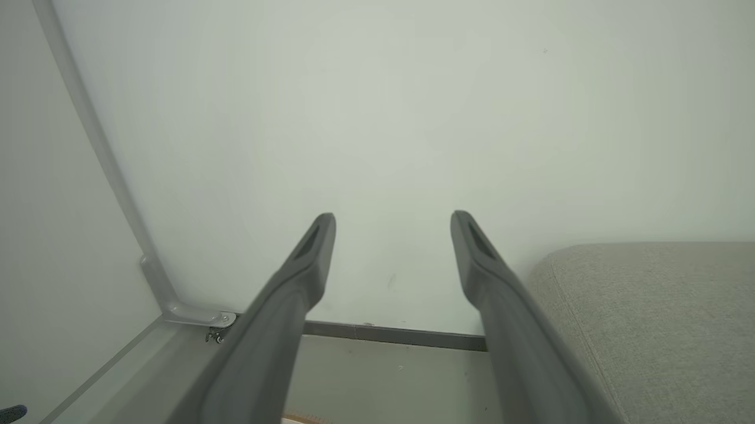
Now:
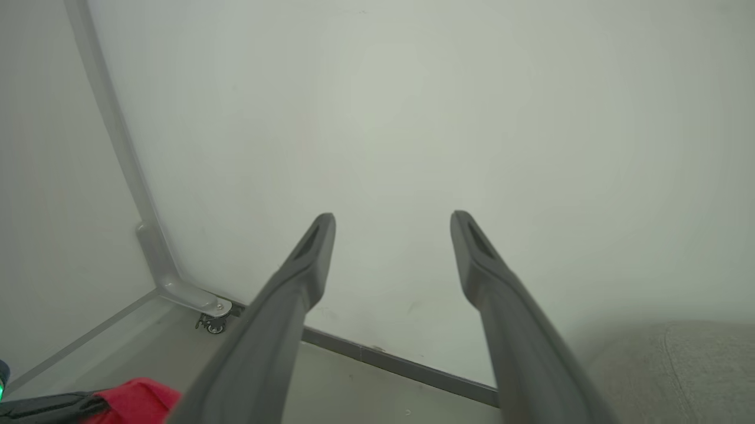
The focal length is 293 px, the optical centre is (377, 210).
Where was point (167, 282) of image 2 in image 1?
[172, 307]
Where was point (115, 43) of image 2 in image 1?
[107, 103]
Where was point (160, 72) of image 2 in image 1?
[153, 124]
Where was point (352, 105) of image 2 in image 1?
[322, 134]
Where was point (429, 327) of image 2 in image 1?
[405, 295]
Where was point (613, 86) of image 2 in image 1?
[492, 104]
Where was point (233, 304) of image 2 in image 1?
[237, 314]
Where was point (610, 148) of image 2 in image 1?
[499, 142]
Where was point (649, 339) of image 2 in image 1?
[544, 262]
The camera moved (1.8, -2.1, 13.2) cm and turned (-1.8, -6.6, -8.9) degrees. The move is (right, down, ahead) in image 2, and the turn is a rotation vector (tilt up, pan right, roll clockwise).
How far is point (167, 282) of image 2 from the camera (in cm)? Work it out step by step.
Match in image 1: (172, 307)
Lens distortion: small
Without the rotation = (172, 307) rotated by (1.8, 6.6, 8.9) degrees = (209, 263)
Parallax in x = 209 - 167 = 42 px
Pixels from centre = 209 - 377 = -168 px
Depth = (focal length × move right - pixels from centre × move ahead) / parallax = (293 × 1.8 - (-168) × 13.2) / 42 = (527.4 - (-2217.6)) / 42 = 2745 / 42 = 65.4 cm
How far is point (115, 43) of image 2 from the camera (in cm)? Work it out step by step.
Match in image 1: (107, 103)
Lens distortion: too large to triangulate
Depth by eye ≈ 47.7 cm
